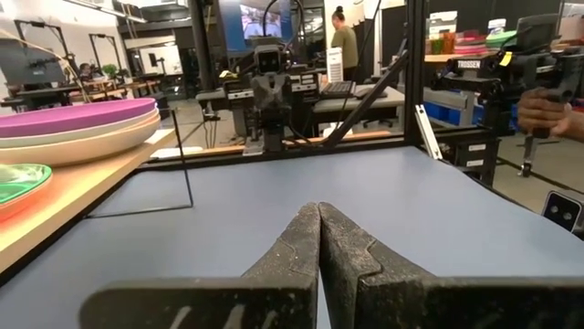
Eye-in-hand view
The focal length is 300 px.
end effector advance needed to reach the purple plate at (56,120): 8 in
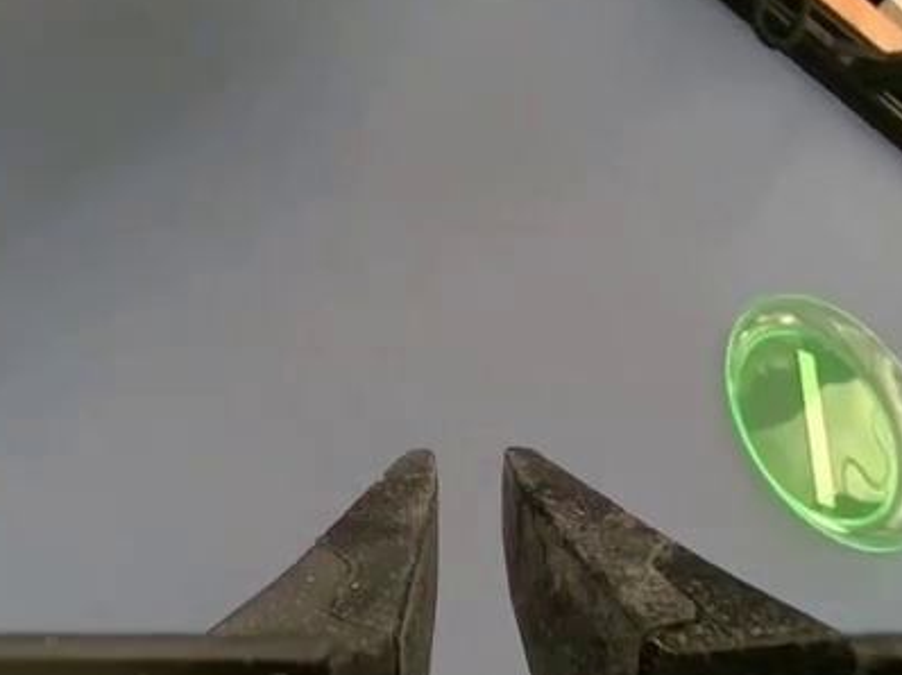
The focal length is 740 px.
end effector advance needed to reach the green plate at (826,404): 12 in
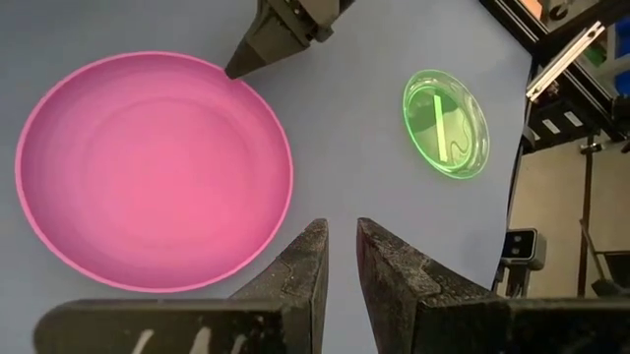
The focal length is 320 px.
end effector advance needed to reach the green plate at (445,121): 13 in
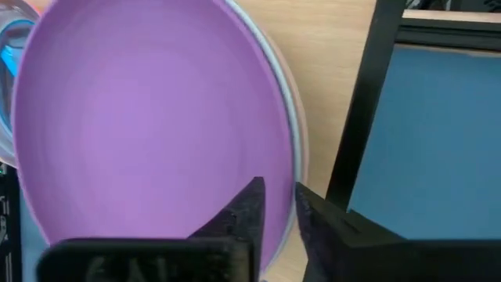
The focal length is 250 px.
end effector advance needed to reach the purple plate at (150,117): 3 in
